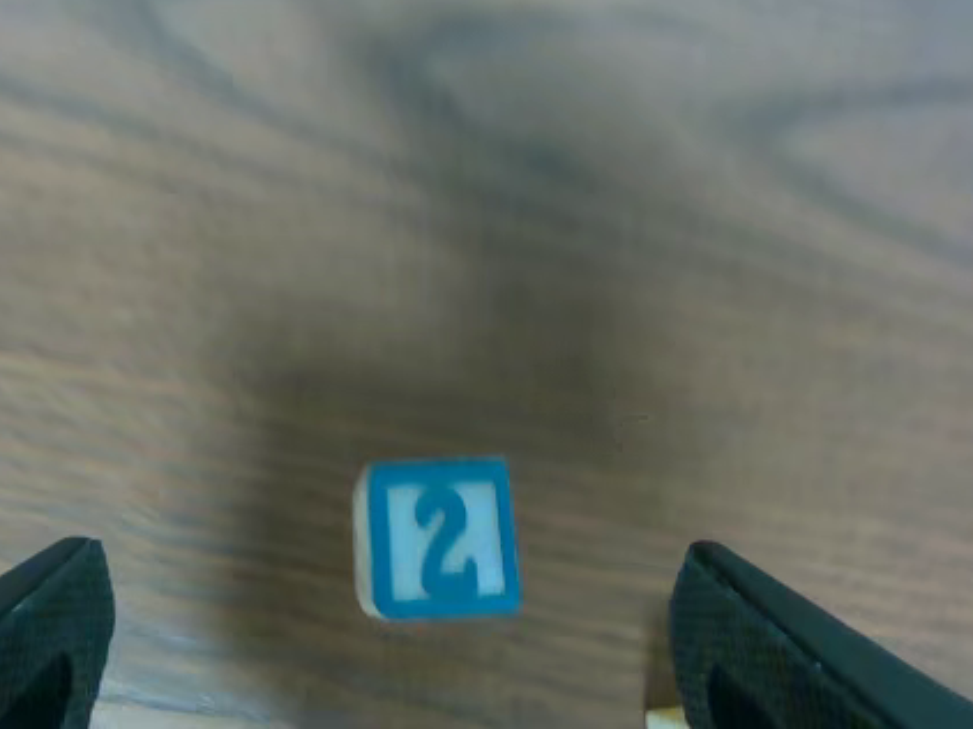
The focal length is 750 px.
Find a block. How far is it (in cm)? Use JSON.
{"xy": [434, 506], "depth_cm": 15.4}
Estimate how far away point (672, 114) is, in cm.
23.7
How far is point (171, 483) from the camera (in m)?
0.180
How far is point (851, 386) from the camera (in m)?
0.210
